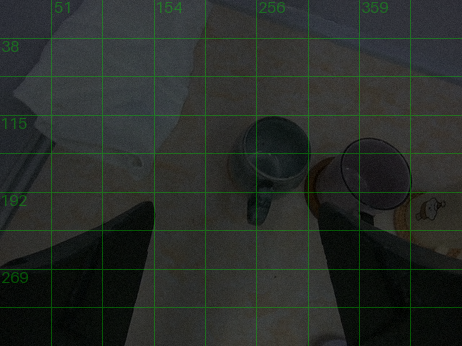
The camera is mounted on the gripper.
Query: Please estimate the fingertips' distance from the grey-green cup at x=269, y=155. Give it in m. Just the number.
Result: 0.256
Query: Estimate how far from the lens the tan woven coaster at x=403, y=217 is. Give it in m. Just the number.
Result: 0.406
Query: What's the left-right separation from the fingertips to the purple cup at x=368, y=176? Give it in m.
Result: right: 0.184
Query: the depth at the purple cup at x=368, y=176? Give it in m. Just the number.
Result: 0.391
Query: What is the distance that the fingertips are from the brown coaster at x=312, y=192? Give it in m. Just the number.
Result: 0.266
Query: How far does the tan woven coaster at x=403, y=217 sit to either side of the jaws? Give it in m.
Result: right: 0.243
